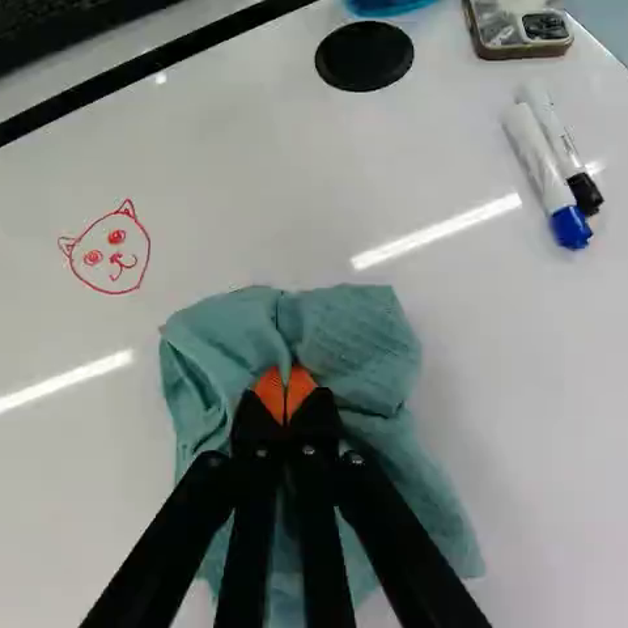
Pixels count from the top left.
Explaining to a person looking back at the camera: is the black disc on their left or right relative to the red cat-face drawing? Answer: left
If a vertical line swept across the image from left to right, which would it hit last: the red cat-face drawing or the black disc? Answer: the black disc
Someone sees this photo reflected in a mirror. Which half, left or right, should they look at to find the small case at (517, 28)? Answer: left
